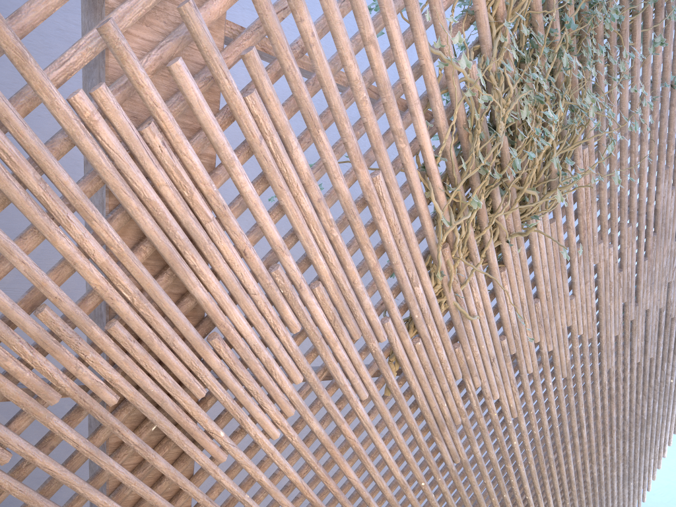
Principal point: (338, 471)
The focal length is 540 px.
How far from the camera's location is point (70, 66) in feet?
3.19

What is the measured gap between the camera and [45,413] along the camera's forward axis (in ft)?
3.73

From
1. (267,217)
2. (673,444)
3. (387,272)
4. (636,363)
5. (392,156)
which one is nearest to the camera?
(267,217)

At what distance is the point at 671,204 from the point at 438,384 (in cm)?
179

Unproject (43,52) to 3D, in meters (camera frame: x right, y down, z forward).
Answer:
(-1.12, -1.59, 2.06)

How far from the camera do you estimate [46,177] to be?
87.8 inches

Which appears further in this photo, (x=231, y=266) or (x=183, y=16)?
(x=231, y=266)

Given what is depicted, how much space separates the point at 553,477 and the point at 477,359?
1391 mm

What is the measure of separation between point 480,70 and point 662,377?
9.78ft

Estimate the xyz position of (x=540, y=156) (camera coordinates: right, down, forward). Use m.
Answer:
(0.67, -1.04, 1.79)

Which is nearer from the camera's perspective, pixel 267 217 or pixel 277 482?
pixel 267 217

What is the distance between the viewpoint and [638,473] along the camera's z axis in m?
4.67

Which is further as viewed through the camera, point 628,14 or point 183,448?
point 628,14

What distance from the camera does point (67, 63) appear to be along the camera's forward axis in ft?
3.18

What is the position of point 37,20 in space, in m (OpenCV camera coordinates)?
(-0.51, -0.77, 0.92)

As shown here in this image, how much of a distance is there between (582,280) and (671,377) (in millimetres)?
2057

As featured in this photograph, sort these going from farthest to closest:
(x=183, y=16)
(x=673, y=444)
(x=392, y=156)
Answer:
(x=673, y=444) > (x=392, y=156) > (x=183, y=16)

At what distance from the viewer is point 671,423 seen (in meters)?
4.49

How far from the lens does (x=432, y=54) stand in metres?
1.48

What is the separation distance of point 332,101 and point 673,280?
2.74 meters

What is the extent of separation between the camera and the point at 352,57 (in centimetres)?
126

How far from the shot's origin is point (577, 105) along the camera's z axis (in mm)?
1747

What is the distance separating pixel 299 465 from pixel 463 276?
2063 mm
